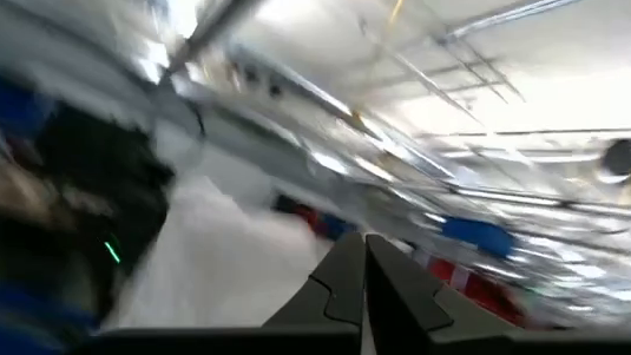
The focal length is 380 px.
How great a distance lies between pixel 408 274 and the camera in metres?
0.077

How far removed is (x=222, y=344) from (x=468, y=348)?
0.030 m

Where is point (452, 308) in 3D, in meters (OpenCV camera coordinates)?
(0.023, 0.022, 0.063)

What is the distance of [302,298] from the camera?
2.60 inches

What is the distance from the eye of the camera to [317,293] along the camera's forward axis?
2.72 inches

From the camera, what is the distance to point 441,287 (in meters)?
0.071

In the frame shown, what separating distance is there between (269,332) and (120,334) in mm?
13

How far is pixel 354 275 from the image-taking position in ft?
0.250

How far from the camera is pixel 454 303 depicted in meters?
0.065

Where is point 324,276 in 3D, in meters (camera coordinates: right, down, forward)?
(0.002, 0.020, 0.076)

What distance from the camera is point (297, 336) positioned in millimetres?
35

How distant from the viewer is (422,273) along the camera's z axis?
77 millimetres

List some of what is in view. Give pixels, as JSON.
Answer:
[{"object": "white cloth", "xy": [222, 257]}]
